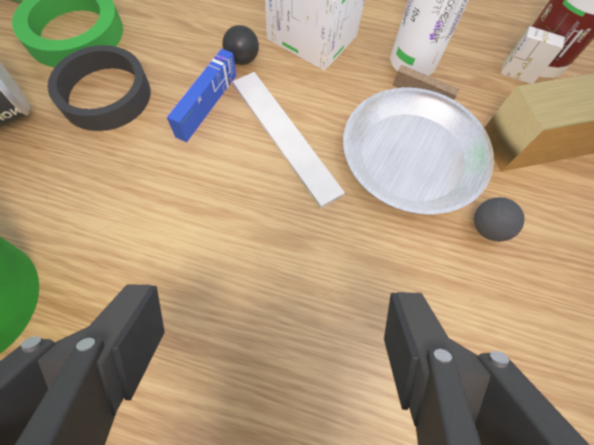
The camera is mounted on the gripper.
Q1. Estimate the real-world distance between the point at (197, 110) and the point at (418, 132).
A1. 23 centimetres

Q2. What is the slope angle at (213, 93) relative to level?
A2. 90 degrees

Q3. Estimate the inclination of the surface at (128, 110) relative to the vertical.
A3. 0 degrees

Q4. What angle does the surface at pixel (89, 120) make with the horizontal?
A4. 90 degrees

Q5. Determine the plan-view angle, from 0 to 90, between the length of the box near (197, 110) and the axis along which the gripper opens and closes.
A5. 66 degrees

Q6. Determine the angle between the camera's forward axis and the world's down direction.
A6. 24 degrees

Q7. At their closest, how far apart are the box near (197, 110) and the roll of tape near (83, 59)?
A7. 5 centimetres

